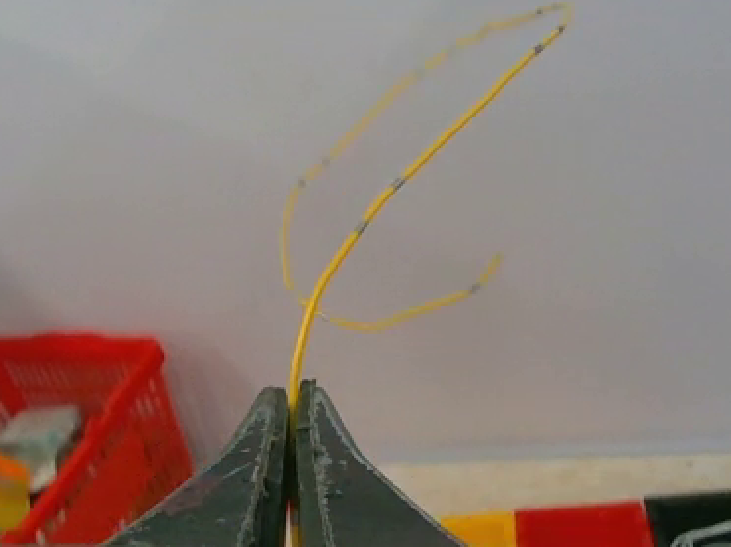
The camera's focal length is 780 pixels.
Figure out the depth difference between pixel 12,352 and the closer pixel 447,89 28.3 centimeters.
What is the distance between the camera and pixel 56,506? 72.3 centimeters.
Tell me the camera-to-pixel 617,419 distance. 89.2 centimeters.
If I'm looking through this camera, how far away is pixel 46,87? 78.2 centimeters.
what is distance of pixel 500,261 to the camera 80.3 centimeters.
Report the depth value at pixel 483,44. 68.2 centimeters.
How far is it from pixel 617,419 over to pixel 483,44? 45.9 centimeters.
